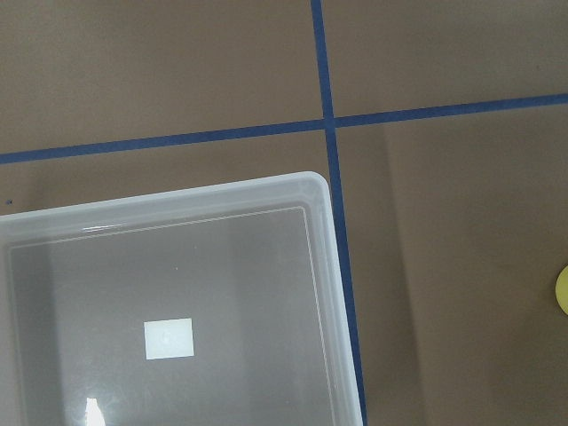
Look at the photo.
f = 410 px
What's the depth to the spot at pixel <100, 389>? roughly 38.8 centimeters
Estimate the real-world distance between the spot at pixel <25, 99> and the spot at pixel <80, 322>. roughly 22.4 centimeters
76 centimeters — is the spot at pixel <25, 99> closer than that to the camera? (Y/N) Y
